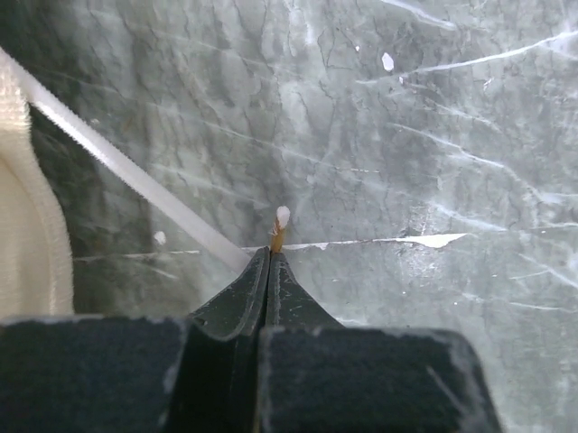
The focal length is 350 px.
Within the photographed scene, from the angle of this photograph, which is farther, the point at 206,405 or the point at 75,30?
the point at 75,30

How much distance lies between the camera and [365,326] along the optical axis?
0.182 meters

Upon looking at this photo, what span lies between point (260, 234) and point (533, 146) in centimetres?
13.6

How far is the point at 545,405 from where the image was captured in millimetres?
179

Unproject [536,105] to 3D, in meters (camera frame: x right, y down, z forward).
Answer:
(0.114, -0.052, 0.161)

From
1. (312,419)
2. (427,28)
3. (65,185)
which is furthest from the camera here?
(65,185)

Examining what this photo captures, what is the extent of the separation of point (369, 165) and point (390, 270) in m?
0.053

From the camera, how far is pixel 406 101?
0.543ft

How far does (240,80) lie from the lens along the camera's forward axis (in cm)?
17.1

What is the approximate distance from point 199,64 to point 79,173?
0.085 meters

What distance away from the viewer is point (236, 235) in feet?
0.597

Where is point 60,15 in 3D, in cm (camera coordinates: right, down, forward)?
(-11.4, -10.2, 17.5)

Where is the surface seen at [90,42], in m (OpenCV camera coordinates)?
(-0.099, -0.089, 0.176)

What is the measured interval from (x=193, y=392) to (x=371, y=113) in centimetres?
15.4

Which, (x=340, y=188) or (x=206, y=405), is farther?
(x=340, y=188)

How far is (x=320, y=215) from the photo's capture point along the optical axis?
0.177 meters

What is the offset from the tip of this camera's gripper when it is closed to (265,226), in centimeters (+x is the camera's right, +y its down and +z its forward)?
(-0.5, -1.4, 3.0)

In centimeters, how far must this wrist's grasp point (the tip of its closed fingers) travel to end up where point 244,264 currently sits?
3.9

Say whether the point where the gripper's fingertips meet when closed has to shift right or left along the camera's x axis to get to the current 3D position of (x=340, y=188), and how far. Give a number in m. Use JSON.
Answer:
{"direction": "right", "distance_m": 0.032}

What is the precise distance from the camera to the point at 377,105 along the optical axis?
0.167 meters

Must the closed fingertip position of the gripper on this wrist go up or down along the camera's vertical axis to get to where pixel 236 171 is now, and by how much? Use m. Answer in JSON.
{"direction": "up", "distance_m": 0.041}

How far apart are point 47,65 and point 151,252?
109 millimetres

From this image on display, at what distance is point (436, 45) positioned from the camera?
16.1cm

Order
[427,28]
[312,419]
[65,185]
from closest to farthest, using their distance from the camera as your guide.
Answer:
[312,419] → [427,28] → [65,185]

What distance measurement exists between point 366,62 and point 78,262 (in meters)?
0.182

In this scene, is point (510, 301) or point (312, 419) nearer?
point (312, 419)

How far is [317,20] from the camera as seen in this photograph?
164 mm
